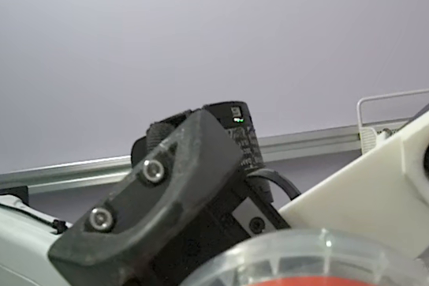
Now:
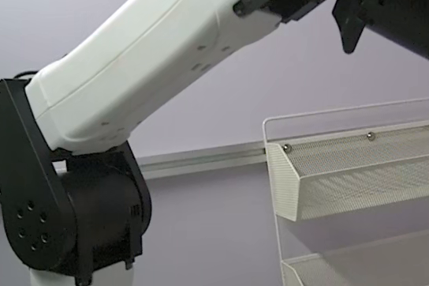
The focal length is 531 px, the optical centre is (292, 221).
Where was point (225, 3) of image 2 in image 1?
moved
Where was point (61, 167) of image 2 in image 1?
moved
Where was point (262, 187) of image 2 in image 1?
hidden
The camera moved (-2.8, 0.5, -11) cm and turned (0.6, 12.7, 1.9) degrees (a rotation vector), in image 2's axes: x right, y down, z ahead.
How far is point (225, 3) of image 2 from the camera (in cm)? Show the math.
In image 1: it moved, so can't triangulate
Depth ≈ 29.0 cm
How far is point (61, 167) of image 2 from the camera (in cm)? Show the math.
In image 1: it moved, so can't triangulate
Depth ≈ 39.0 cm
